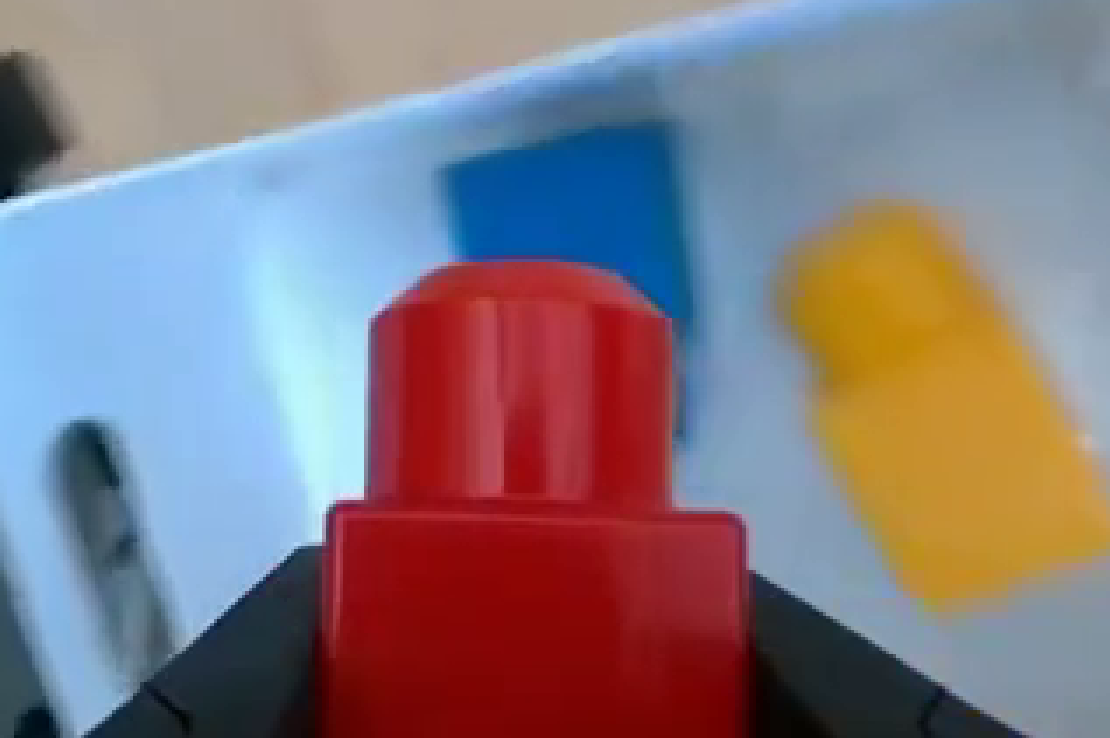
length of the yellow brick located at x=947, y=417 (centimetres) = 6
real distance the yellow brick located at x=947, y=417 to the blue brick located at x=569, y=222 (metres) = 0.07
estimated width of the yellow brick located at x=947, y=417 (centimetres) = 3
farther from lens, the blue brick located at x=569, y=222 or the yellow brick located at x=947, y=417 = blue brick
